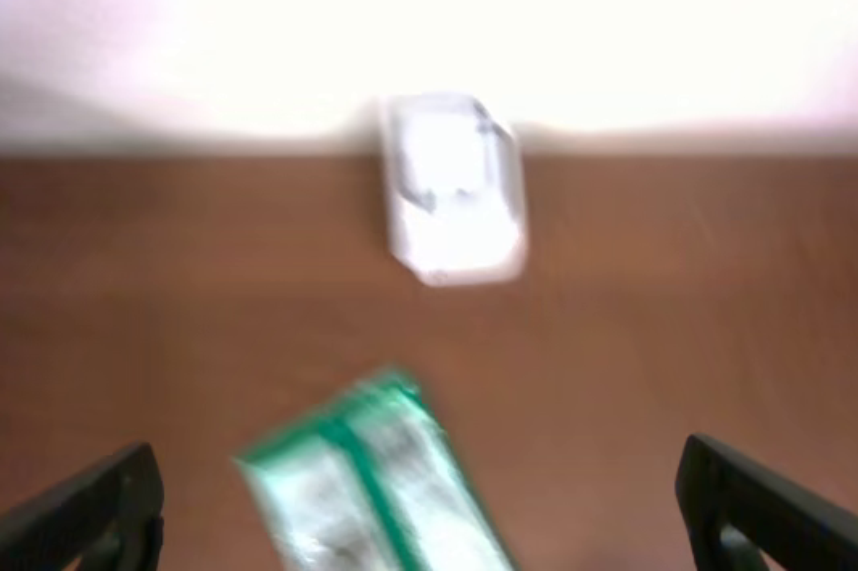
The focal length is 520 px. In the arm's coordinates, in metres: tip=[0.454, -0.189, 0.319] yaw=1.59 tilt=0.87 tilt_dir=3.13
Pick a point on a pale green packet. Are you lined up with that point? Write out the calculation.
Pale green packet: at (354, 476)
Going straight down, the gripper lands at: (402, 502)
Offset right in the image ≈ -0.037 m
Offset up in the image ≈ 0.018 m
Image right, in the arm's axes = (cos(yaw), sin(yaw)) = (cos(1.59), sin(1.59)) = (-0.019, 1.000)
Image up, in the arm's axes = (-sin(yaw), cos(yaw)) = (-1.000, -0.019)
Move = offset right × image right + offset up × image up = -0.037 × (-0.019, 1.000) + 0.018 × (-1.000, -0.019) = (-0.017, -0.037) m
New position = tip + move = (0.454, -0.189) + (-0.017, -0.037) = (0.437, -0.226) m
Distance to move = √((-0.017)² + (-0.037)²) = 0.041 m
Lined up (within 0.02 m)? 0.041 ≥ 0.02, so no
